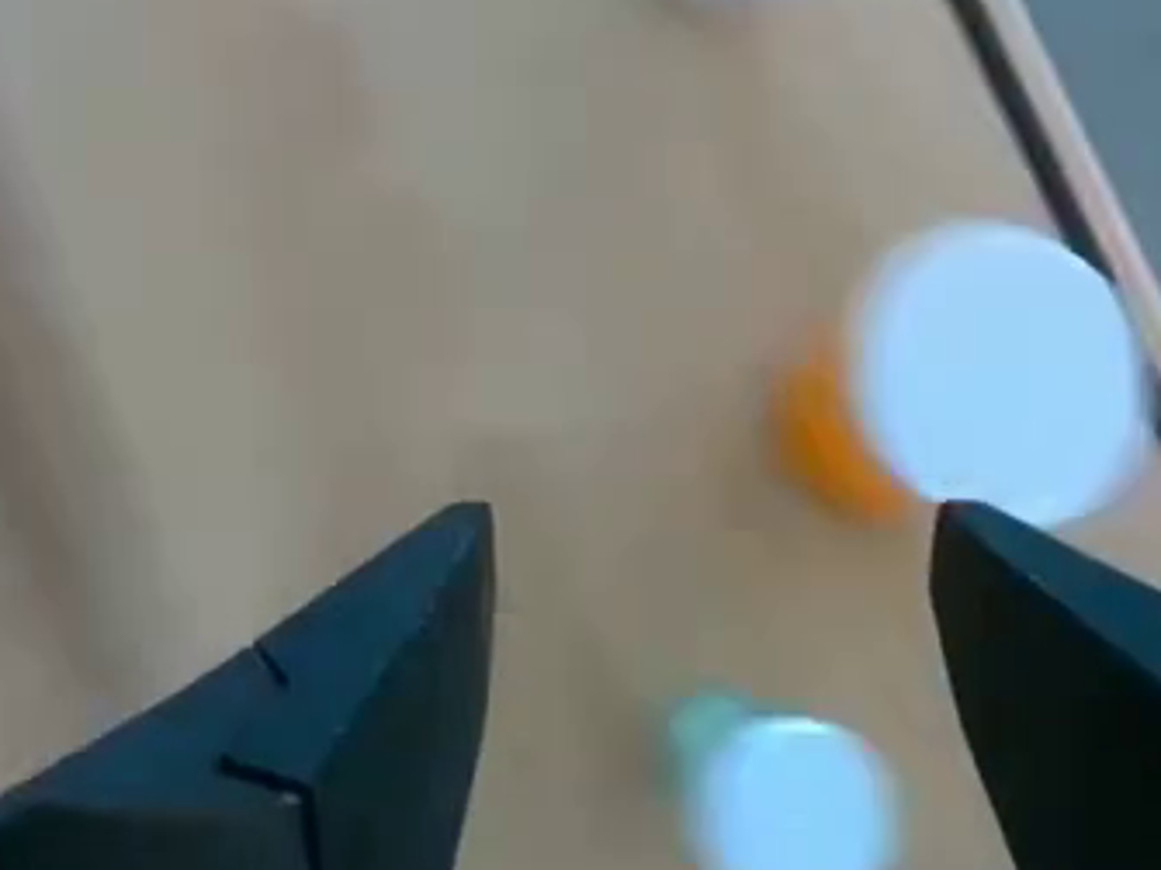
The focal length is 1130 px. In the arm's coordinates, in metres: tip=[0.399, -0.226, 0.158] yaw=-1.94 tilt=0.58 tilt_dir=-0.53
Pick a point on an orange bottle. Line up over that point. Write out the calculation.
Orange bottle: at (868, 431)
Going straight down, the gripper lands at: (625, 600)
Gap right in the picture ≈ 0.030 m
Gap up in the picture ≈ 0.023 m
Picture right, in the arm's axes = (cos(yaw), sin(yaw)) = (cos(-1.94), sin(-1.94)) = (-0.361, -0.933)
Picture up, in the arm's axes = (-sin(yaw), cos(yaw)) = (0.933, -0.361)
Move = gap right · picture right + gap up · picture up = 0.030 · (-0.361, -0.933) + 0.023 · (0.933, -0.361) = (0.011, -0.036) m
New position = tip + move = (0.399, -0.226) + (0.011, -0.036) = (0.410, -0.262) m
Distance to move = √(0.011² + (-0.036)²) = 0.038 m
Already lined up (within 0.02 m)? 0.038 ≥ 0.02, so no
